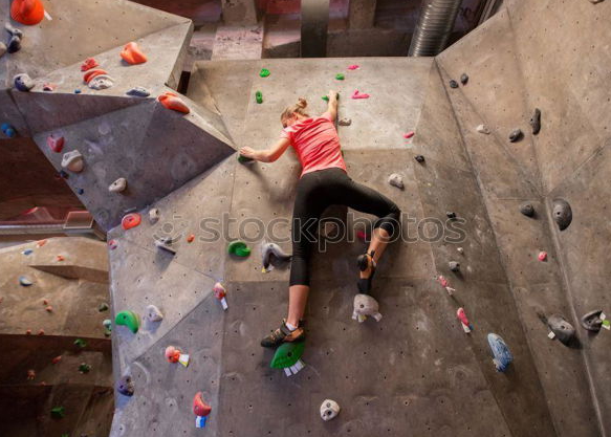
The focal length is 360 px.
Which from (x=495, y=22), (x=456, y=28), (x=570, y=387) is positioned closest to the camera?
(x=570, y=387)

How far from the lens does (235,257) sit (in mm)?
2882

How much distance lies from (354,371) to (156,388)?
1491mm

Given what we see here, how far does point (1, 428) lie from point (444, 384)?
6946 mm

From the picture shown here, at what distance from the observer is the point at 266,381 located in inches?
98.0

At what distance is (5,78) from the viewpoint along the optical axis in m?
3.37

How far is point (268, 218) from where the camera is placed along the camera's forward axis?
9.95 ft

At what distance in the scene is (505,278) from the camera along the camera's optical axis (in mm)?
2956

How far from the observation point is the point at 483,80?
152 inches

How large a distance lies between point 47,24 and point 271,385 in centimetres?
395

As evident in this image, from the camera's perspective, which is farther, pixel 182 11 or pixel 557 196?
pixel 182 11

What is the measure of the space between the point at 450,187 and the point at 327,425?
7.35 ft

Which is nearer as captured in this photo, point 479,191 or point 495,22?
point 479,191

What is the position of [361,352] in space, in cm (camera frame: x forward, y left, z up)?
(254, -40, -97)

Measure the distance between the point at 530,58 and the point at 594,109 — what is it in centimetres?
101

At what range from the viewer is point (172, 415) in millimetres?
2532

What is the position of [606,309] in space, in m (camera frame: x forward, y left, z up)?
(2.59, -2.22, -0.68)

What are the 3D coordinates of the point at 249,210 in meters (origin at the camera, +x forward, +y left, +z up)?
(3.08, 0.48, 0.07)

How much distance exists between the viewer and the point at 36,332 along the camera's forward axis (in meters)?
5.98

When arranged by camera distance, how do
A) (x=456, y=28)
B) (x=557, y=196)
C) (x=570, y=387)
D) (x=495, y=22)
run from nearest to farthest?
(x=570, y=387) → (x=557, y=196) → (x=495, y=22) → (x=456, y=28)

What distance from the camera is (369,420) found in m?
2.37

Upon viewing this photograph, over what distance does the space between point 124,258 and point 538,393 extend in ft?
11.6

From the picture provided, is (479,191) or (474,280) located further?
(479,191)
